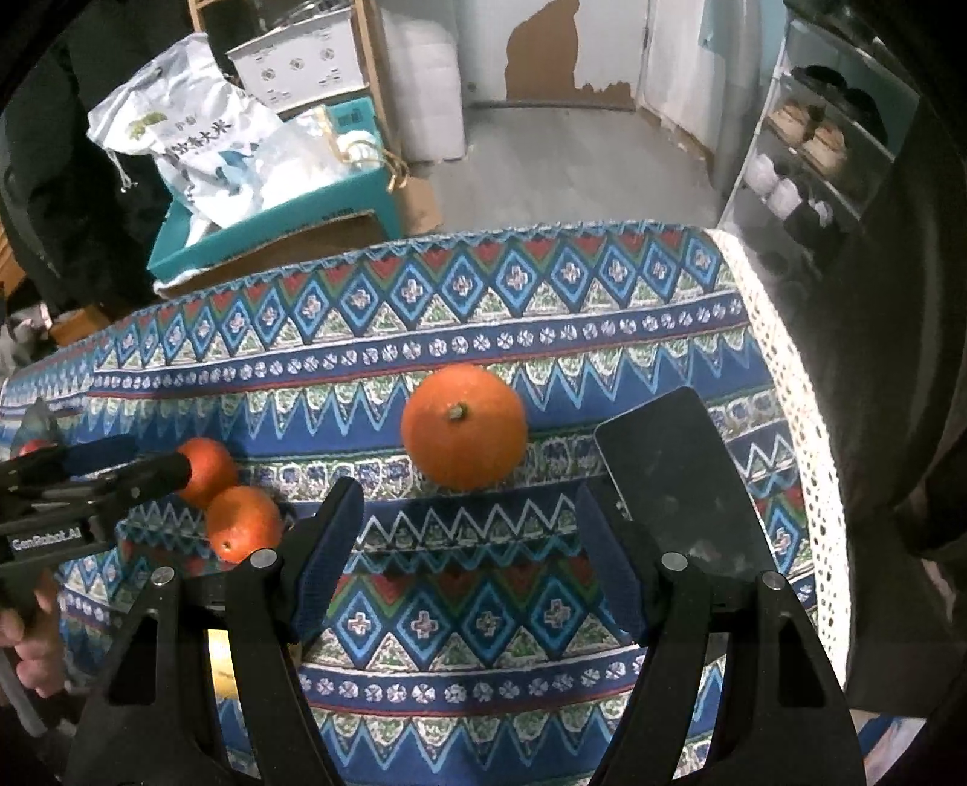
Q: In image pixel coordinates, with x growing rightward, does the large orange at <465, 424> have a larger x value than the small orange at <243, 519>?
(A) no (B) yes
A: (B)
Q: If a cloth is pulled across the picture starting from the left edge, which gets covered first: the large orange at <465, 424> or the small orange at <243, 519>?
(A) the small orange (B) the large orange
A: (A)
